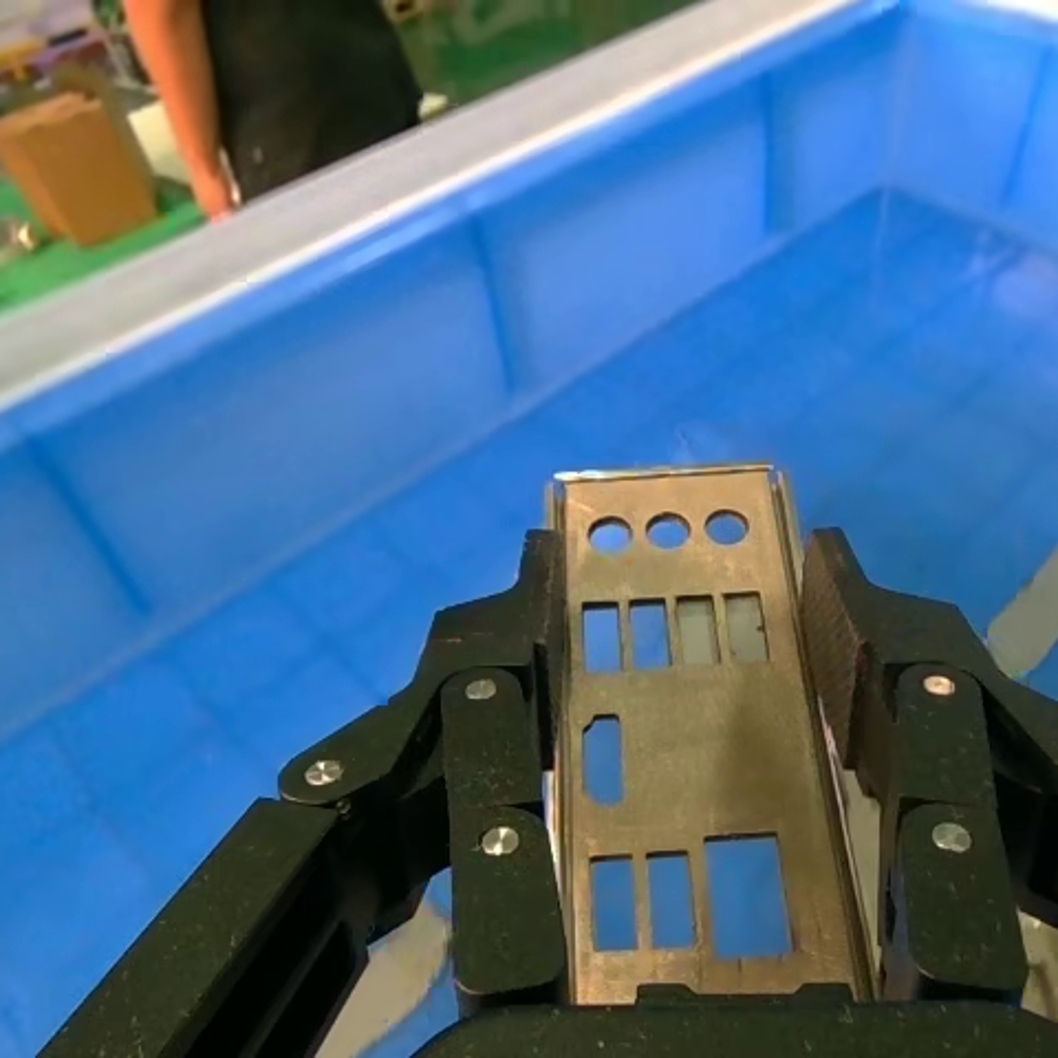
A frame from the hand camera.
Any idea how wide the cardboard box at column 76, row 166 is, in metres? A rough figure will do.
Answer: Around 0.24 m.
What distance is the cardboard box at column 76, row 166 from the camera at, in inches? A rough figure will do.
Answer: Around 73 in.
